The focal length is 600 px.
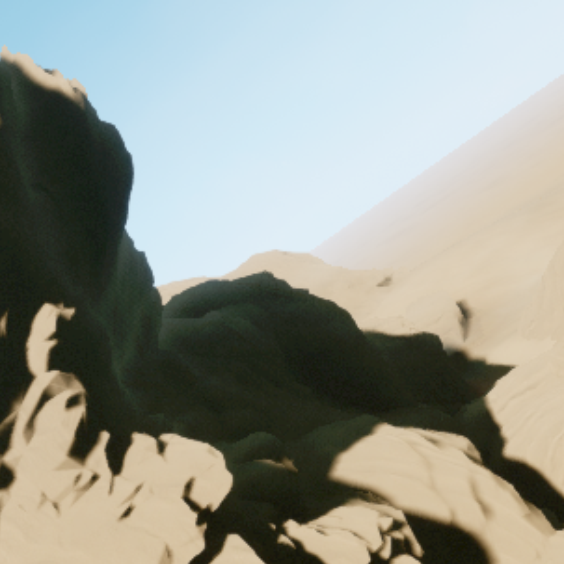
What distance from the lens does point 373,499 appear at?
76.1ft

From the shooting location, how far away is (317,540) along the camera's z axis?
733 inches

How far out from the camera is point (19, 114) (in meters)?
25.6

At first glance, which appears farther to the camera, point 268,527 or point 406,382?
point 406,382

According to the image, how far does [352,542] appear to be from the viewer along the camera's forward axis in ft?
61.4

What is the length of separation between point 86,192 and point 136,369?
10.7 m

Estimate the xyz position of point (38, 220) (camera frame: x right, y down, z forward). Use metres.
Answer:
(-8.86, -2.21, 20.74)

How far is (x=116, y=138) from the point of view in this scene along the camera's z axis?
26593 millimetres

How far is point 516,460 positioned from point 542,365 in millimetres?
6496

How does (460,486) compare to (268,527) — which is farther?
(460,486)

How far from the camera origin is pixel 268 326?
47557mm

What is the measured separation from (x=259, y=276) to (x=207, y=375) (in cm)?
1872

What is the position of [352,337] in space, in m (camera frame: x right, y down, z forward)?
(5.31, 4.66, 48.87)

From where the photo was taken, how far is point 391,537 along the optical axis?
19737 millimetres

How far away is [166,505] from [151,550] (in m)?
1.41

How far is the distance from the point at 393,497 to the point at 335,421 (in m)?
6.82

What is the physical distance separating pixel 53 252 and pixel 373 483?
1588 cm

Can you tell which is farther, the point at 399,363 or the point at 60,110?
the point at 399,363

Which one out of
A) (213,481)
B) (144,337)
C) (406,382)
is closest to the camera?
(213,481)

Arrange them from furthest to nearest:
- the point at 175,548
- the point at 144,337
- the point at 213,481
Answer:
the point at 144,337, the point at 213,481, the point at 175,548

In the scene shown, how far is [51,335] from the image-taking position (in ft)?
58.1

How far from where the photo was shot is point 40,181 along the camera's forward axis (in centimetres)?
2483

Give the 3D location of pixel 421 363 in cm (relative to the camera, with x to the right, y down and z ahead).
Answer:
(1367, 860, 6287)
